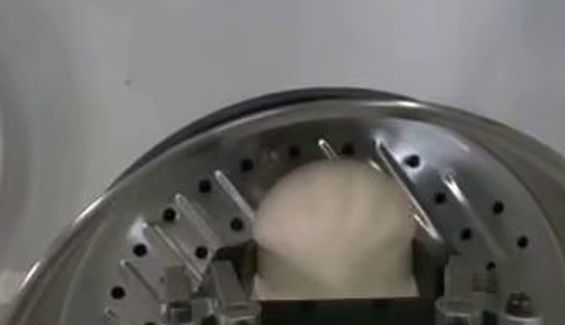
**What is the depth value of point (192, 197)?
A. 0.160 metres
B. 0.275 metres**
B

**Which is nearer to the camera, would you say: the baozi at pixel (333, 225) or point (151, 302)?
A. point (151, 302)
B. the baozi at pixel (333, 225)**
B

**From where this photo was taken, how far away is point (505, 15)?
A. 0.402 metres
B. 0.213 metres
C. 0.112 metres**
A

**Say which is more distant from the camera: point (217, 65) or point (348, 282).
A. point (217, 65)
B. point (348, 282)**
A

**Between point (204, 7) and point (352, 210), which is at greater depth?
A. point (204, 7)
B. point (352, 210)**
A

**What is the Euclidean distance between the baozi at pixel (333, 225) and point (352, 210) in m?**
0.011 metres

